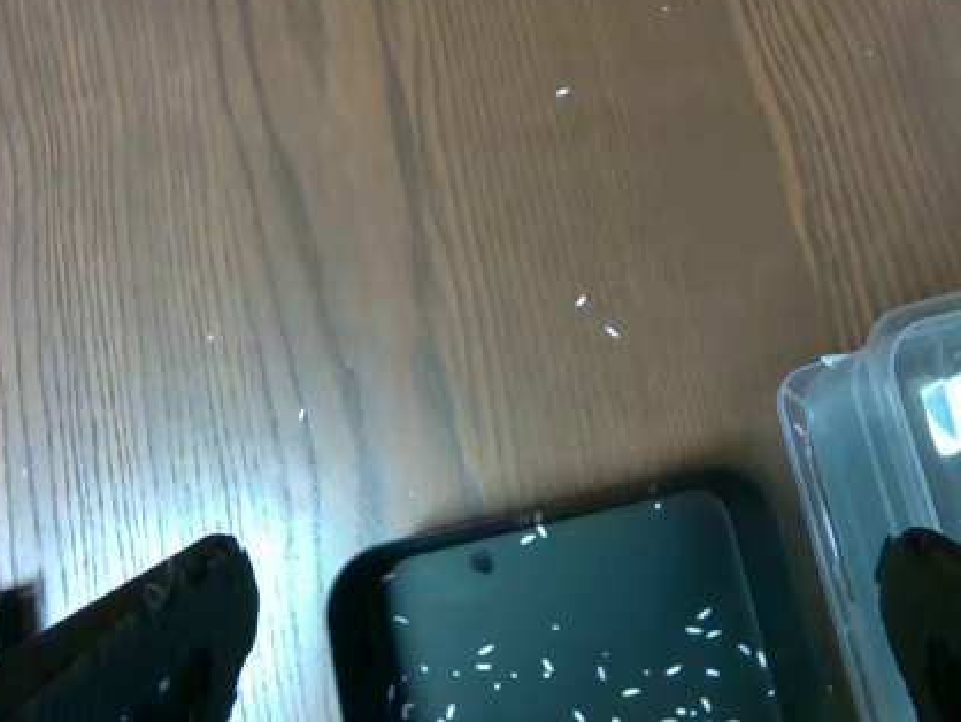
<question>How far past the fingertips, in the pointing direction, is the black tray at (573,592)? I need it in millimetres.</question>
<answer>approx. 172 mm</answer>
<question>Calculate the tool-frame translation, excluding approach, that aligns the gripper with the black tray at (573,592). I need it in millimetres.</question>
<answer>right 5 mm, down 186 mm</answer>
